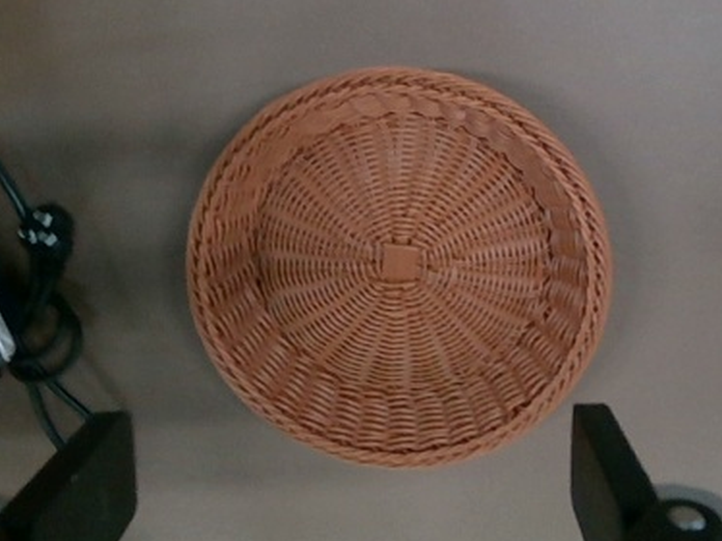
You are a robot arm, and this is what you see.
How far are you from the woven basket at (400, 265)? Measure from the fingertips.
Approximately 39.4 centimetres
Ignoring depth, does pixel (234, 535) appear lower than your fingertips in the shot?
Yes
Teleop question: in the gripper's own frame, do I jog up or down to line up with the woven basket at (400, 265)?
Down
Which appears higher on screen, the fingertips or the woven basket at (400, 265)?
The woven basket at (400, 265)
